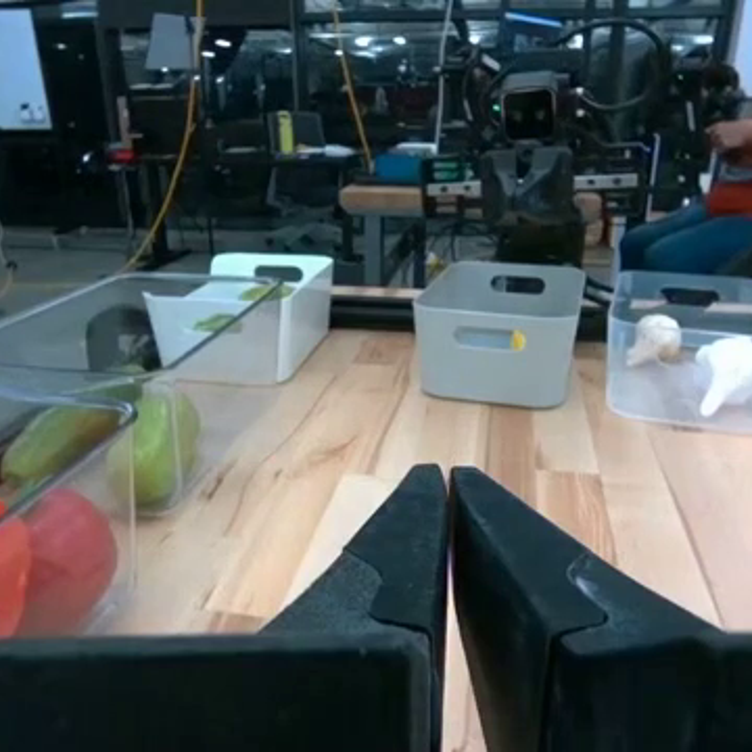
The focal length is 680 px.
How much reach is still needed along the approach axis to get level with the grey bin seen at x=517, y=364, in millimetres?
Around 413 millimetres
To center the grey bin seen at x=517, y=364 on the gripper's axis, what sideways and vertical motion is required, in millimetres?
95 millimetres to the right; 114 millimetres down
